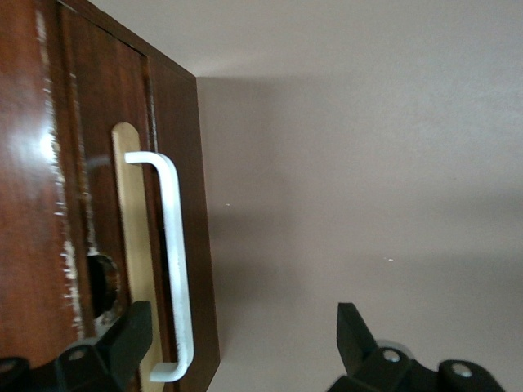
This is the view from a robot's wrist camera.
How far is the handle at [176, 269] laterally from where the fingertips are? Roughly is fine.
2 inches to the left

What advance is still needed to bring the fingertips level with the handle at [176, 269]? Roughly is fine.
~2 inches

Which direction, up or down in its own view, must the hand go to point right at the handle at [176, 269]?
Up

